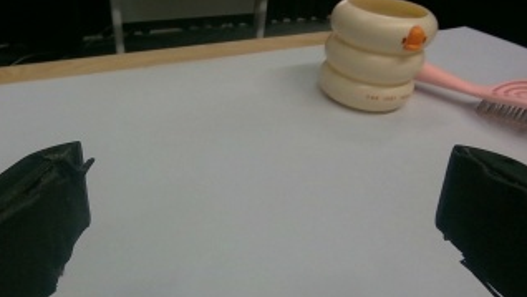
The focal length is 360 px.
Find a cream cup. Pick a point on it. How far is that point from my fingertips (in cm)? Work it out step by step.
Where the fingertips would meet: at (259, 168), depth ≈ 11.4 cm
Cream cup: at (383, 24), depth ≈ 33.1 cm
Ahead = object depth - fingertip depth = 33.1 - 11.4 = 21.7 cm
Right of the fingertips ≈ 13.4 cm
Down from the fingertips ≈ -11.9 cm
Straight-line distance = sqrt(ahead^2 + right^2 + down^2) = sqrt(21.7^2 + 13.4^2 + (-11.9)^2) = 28.1 cm
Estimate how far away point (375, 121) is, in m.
0.370
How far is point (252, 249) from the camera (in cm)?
23.3
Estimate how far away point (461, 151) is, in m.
0.082
